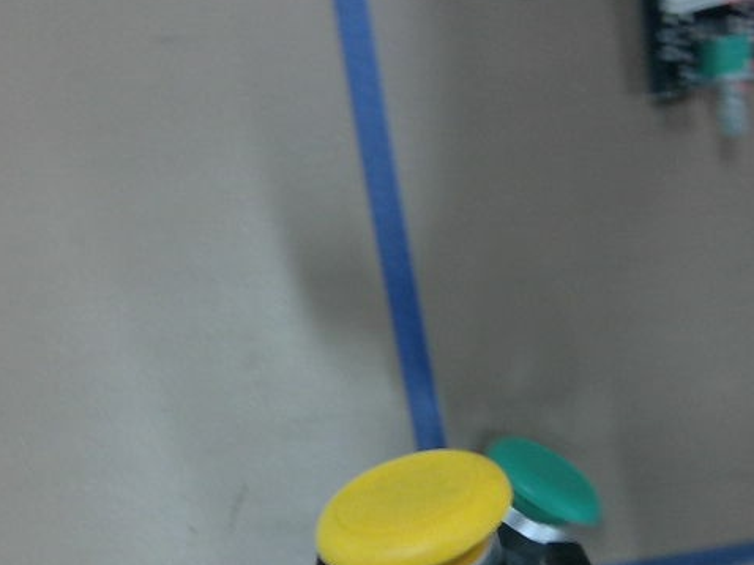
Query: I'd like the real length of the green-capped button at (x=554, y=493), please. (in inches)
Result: About 1.5 in
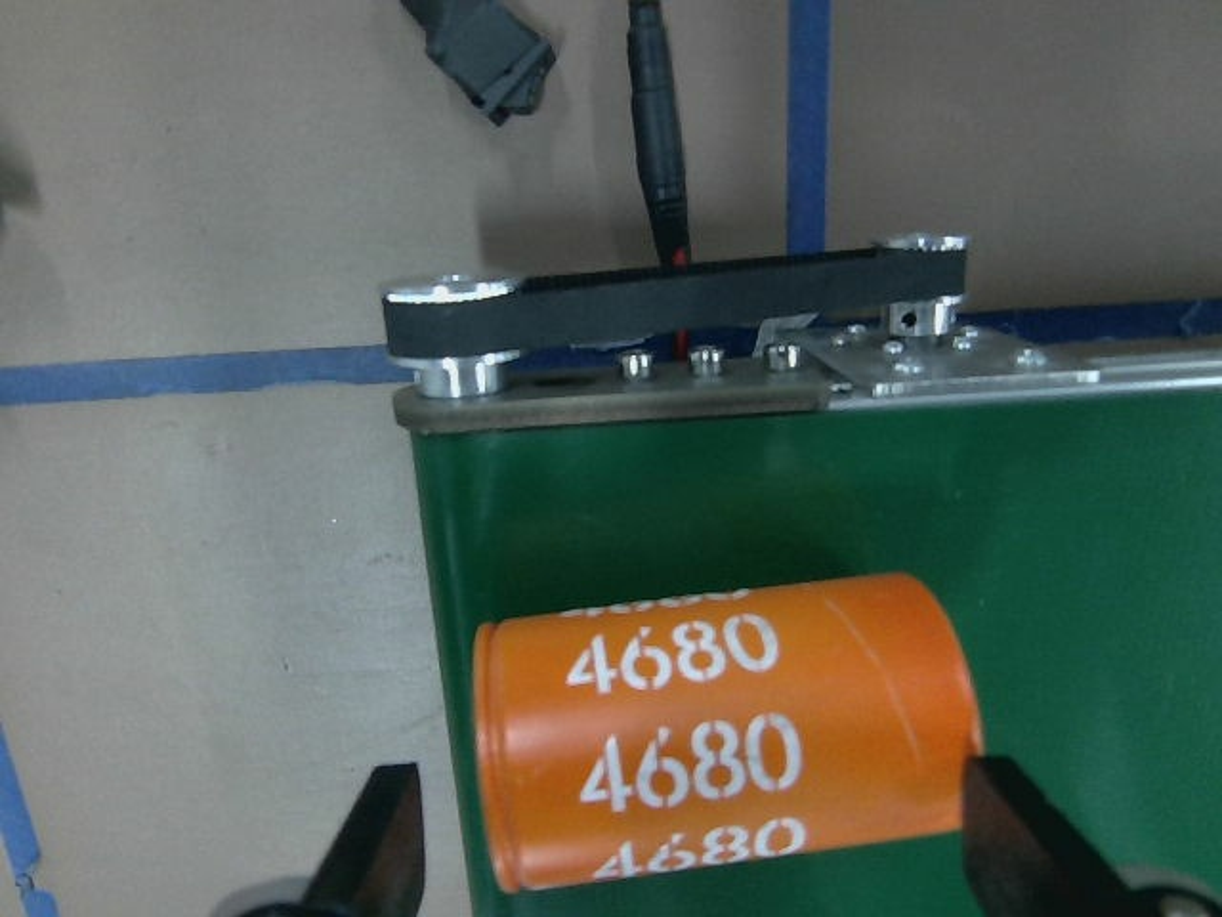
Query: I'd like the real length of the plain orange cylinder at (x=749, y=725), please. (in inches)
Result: About 3.2 in
